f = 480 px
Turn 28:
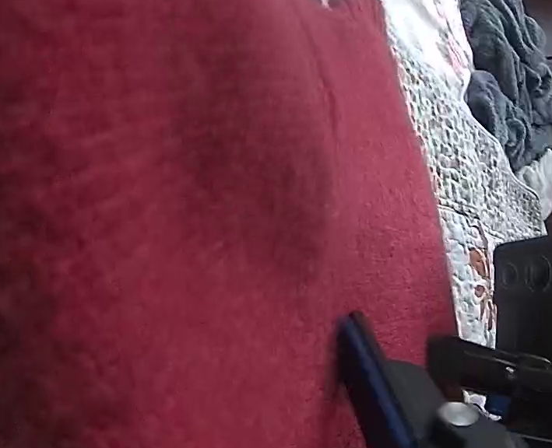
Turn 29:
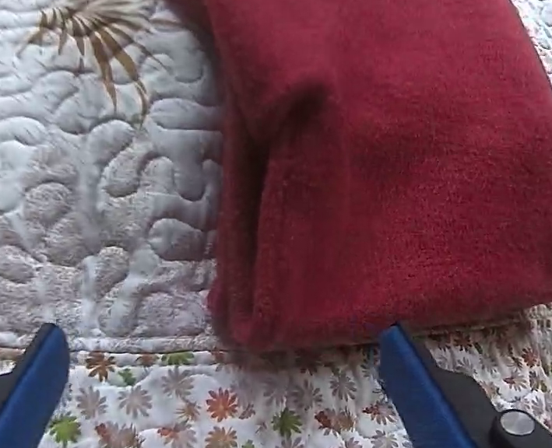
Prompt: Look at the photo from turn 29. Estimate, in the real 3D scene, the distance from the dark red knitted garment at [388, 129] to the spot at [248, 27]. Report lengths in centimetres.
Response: about 8.0 cm

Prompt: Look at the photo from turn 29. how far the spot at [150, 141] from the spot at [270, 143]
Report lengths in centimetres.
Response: about 7.2 cm

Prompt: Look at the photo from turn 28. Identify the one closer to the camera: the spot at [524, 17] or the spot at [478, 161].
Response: the spot at [478, 161]

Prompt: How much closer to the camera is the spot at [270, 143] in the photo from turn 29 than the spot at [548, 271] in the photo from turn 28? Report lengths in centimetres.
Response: 6.3 cm

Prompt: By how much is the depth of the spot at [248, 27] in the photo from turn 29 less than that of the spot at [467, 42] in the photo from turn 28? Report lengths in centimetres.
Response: 68.1 cm

